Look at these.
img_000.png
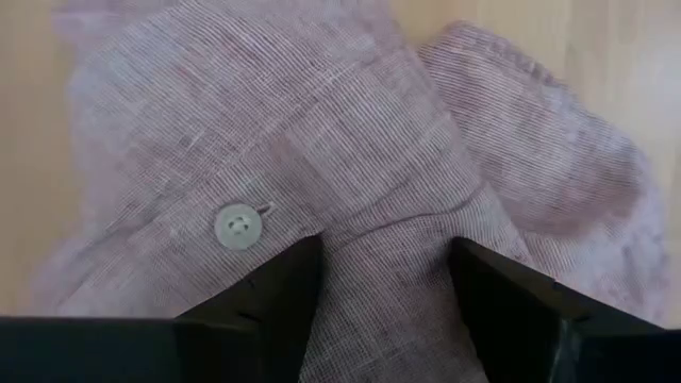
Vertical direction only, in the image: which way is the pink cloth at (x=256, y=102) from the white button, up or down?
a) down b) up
b) up

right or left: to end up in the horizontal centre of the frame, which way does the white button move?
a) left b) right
b) right

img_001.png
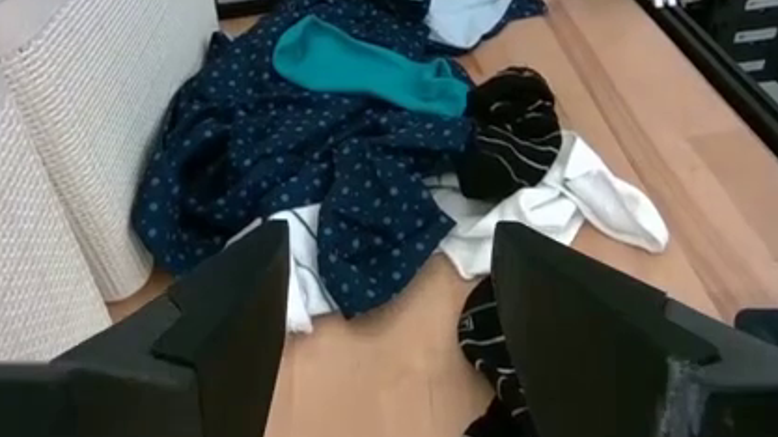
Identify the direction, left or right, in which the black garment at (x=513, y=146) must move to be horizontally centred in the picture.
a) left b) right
a) left

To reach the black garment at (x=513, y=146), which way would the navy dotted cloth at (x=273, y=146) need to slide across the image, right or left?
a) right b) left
a) right

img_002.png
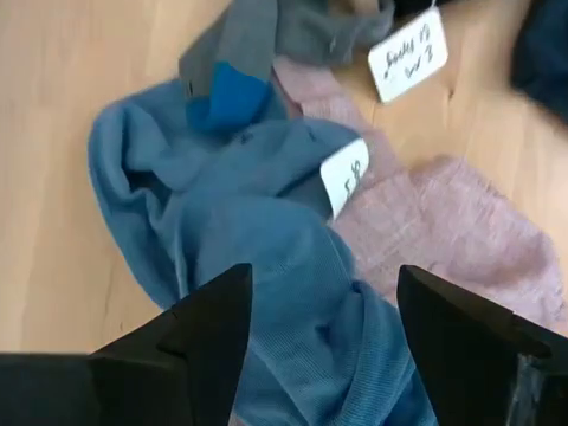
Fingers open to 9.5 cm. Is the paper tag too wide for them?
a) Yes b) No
b) No

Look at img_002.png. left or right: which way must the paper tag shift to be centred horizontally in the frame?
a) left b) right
a) left

